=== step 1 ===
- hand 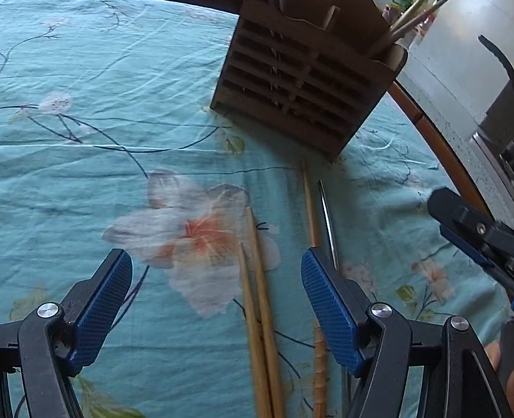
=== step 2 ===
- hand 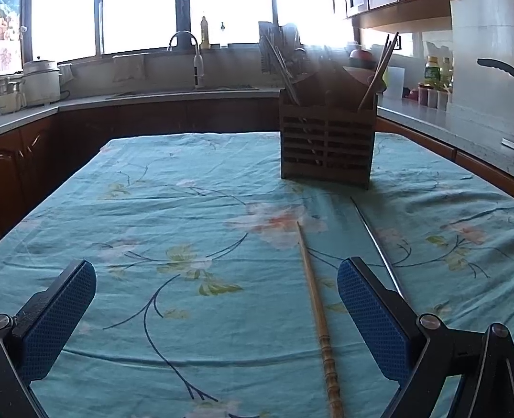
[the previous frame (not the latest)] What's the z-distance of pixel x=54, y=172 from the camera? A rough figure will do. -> 17 cm
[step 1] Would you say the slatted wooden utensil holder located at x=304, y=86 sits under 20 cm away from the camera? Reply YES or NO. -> NO
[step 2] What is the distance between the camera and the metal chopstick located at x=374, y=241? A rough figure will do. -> 30 cm
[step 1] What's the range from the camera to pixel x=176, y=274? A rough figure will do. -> 17 cm
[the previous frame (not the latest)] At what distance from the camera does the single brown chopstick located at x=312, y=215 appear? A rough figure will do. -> 24 cm
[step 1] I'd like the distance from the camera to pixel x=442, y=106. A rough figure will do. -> 52 cm
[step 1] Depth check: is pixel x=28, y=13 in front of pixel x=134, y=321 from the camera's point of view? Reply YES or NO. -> NO
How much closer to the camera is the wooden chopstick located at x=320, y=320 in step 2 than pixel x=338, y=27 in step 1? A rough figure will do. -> 4 cm
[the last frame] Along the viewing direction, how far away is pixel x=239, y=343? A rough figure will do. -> 19 cm
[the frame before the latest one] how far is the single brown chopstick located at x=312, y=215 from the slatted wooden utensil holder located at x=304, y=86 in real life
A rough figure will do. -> 11 cm
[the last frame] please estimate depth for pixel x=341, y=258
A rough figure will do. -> 28 cm
